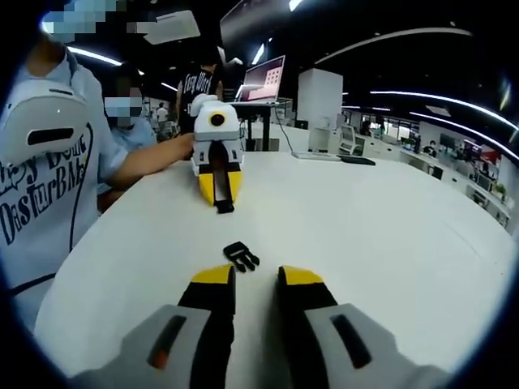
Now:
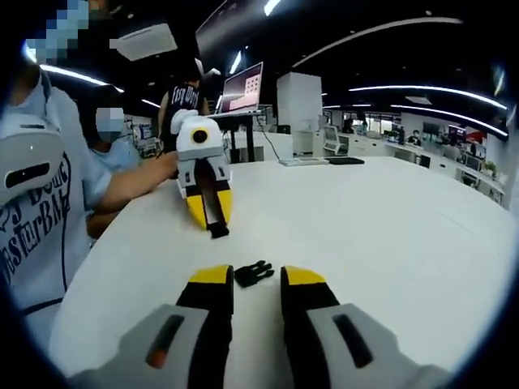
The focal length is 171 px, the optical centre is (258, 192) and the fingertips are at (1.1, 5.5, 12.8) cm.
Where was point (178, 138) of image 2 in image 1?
[196, 120]
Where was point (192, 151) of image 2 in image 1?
[209, 133]
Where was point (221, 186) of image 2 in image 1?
[232, 168]
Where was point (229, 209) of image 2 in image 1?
[237, 189]
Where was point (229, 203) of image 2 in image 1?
[238, 183]
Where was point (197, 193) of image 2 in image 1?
[209, 171]
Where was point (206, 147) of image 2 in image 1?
[222, 130]
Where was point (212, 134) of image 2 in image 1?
[230, 118]
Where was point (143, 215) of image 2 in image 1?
[155, 190]
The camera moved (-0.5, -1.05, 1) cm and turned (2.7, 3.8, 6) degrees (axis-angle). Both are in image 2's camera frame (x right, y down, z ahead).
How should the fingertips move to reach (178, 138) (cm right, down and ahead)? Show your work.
Same point in image 1: (196, 120)
Lens distortion: too large to triangulate
Estimated depth ≈ 22.5 cm
Right of the camera ≈ -12.1 cm
Down from the camera ≈ -8.2 cm
Offset = (right, down, depth) - fingertips = (-12.1, -8.2, 22.5) - (1.1, 5.5, 12.8) = (-13.2, -13.7, 9.7) cm
Is that point where the fingertips would close? no
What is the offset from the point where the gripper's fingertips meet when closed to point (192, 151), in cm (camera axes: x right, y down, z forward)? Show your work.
Same point in image 1: (209, 133)
Lens distortion: small
Corrected for the turn = (209, 133) rotated by (-2.7, -3.8, -6) degrees = (192, 147)
Disparity in y = 147 - 151 = -4 px, too small to triangulate
Estimated depth ≈ 23.7 cm
Right of the camera ≈ -9.9 cm
Down from the camera ≈ -6.1 cm
Offset = (right, down, depth) - fingertips = (-9.9, -6.1, 23.7) - (1.1, 5.5, 12.8) = (-11.0, -11.6, 10.9) cm
Is that point where the fingertips would close? no
